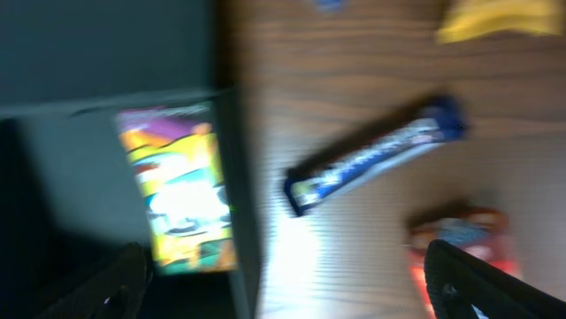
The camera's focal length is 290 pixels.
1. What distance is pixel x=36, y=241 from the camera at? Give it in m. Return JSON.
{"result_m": 0.249}
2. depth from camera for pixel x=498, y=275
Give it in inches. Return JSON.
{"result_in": 2.6}
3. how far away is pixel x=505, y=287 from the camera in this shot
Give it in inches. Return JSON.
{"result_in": 2.5}
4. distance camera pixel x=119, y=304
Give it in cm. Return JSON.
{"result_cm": 8.2}
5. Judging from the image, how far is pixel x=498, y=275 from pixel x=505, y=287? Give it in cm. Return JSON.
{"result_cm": 0.5}
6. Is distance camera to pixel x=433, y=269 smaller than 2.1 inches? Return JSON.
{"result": false}
